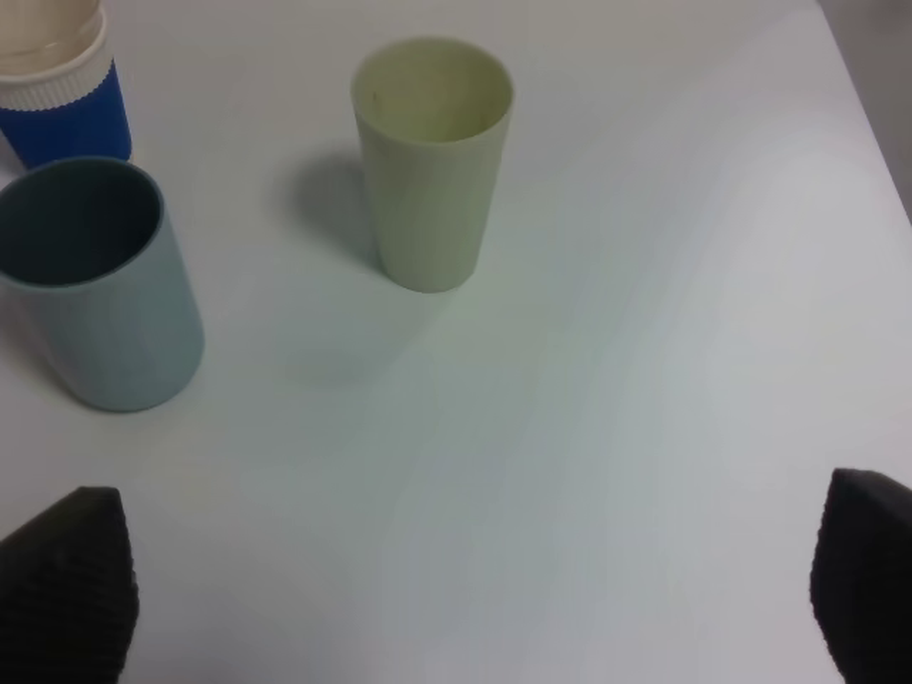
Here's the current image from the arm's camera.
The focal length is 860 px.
What's the straight-line gap from fingertip to the teal cup at (109,231)?
(1) 164 centimetres
(2) 95 centimetres
(3) 55 centimetres
(4) 32 centimetres
Answer:
(4) 32 centimetres
Tell me how the hand must move, in its own frame, to be at the pale green cup at (432,99).
(1) left by 1 centimetre, up by 3 centimetres and forward by 33 centimetres
(2) left by 1 centimetre, down by 3 centimetres and forward by 33 centimetres
Answer:
(1) left by 1 centimetre, up by 3 centimetres and forward by 33 centimetres
